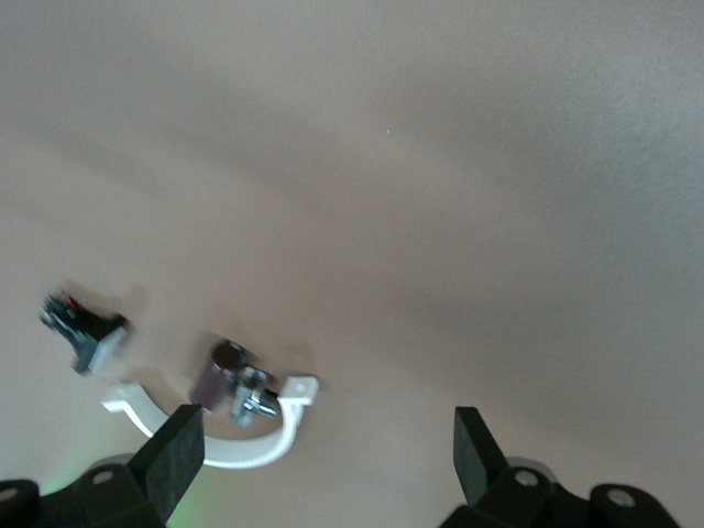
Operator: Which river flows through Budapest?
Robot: The Danube flows through Budapest.
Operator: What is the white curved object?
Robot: It looks like a curved white handle with flat ends.
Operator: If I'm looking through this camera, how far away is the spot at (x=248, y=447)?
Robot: roughly 40.6cm
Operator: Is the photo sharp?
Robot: No, it is somewhat blurry.
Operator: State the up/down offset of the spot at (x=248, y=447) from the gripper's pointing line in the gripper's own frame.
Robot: 12.9cm down
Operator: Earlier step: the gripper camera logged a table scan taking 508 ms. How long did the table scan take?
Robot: 508 ms
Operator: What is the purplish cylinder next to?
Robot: A shiny metal fitting
